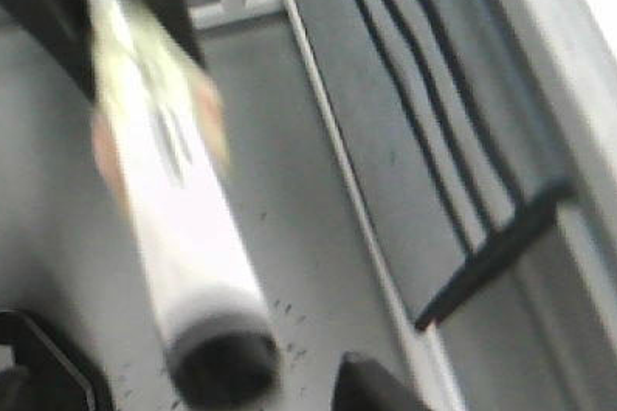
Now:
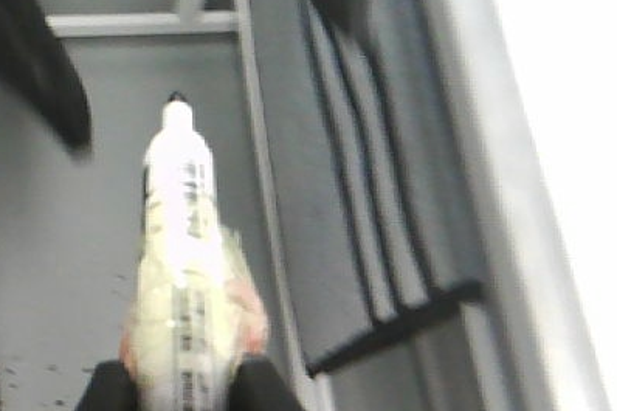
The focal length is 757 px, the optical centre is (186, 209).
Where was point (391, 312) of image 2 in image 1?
[484, 237]
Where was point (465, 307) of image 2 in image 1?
[559, 213]
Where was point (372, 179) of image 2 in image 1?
[439, 103]
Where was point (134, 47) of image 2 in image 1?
hidden
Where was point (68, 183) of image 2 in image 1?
hidden
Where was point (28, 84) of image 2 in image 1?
moved
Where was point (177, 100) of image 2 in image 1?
moved
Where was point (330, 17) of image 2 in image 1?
moved
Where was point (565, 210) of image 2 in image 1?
out of view
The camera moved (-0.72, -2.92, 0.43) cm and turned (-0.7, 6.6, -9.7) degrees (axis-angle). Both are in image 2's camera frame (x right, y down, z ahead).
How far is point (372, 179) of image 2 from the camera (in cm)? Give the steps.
Same point in image 1: (439, 103)
Lens distortion: small
Without the rotation = (439, 103) rotated by (0.7, -6.6, 9.7) degrees = (360, 133)
Parallax in y = 133 − 179 = -46 px
Pixels from centre = 133 − 209 = -76 px
Depth = (focal length × move down − pixels from centre × move ahead) ÷ parallax = (757 × (-2.92) − (-76) × 0.43) ÷ (-46) = (-2210.44 − (-32.68)) ÷ (-46) = -2177.76 ÷ (-46) = 47.3 cm
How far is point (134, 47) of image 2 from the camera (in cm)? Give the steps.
Same point in image 1: hidden, so can't triangulate
Estimated depth ≈ 123.1 cm
